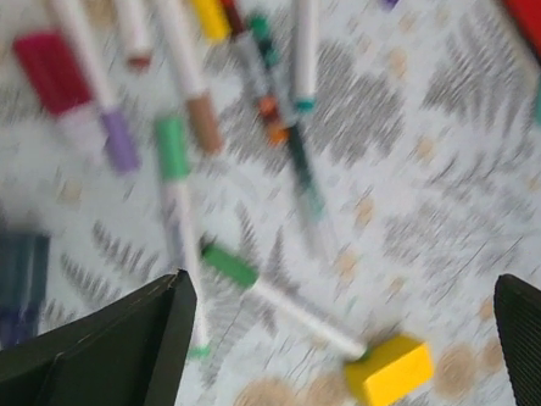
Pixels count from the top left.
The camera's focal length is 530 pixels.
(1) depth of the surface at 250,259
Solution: 0.295 m
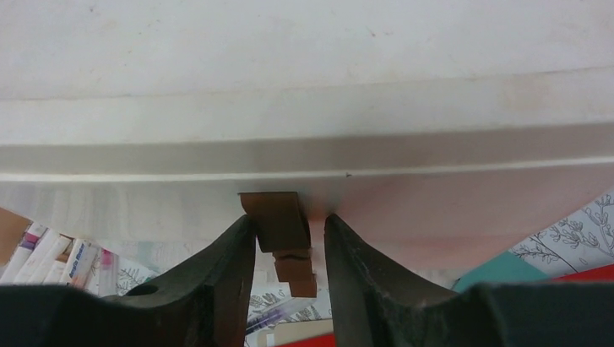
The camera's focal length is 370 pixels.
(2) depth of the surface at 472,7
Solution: 0.123 m
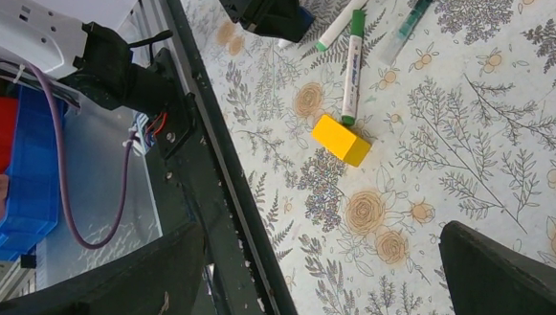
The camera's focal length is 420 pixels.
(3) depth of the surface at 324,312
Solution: 0.359 m
